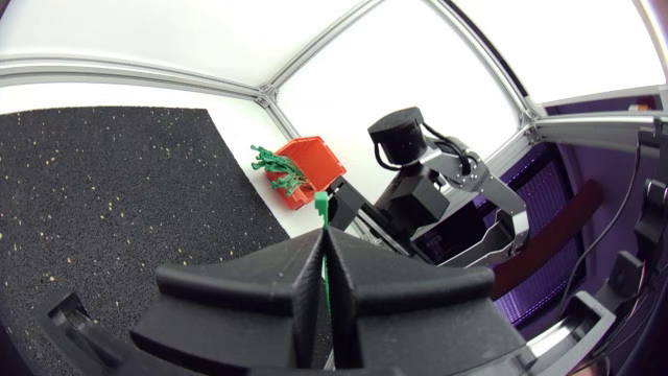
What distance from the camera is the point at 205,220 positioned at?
34.7cm

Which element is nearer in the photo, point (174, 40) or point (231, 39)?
point (174, 40)

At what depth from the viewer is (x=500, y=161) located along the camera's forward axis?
64.1 centimetres

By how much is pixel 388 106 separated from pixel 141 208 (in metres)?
0.752

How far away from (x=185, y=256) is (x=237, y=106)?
1.804 feet

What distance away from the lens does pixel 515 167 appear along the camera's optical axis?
2069 mm

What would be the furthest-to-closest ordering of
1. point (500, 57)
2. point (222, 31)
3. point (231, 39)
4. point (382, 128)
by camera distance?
1. point (500, 57)
2. point (231, 39)
3. point (222, 31)
4. point (382, 128)

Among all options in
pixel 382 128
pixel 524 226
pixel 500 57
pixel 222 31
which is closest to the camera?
pixel 382 128

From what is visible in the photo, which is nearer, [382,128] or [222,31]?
[382,128]

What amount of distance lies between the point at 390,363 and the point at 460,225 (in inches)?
89.73

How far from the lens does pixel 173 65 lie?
18.28 inches

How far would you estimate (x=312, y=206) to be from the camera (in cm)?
70.2

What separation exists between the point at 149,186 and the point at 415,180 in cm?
36.4

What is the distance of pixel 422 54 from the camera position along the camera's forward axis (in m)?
0.701

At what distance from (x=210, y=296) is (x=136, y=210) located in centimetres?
32.0

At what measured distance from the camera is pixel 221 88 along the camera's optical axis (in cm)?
63.7

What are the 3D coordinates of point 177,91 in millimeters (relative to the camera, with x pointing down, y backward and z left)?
(-200, -493, 370)

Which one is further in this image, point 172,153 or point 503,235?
point 503,235

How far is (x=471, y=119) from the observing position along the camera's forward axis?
68.6cm

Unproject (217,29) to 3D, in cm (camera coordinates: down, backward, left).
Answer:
(-35.1, -47.2, 26.6)

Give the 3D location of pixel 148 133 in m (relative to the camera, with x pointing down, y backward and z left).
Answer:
(-0.067, -0.338, 0.316)

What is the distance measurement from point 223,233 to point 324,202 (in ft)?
1.044

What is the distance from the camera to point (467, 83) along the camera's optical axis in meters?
0.669
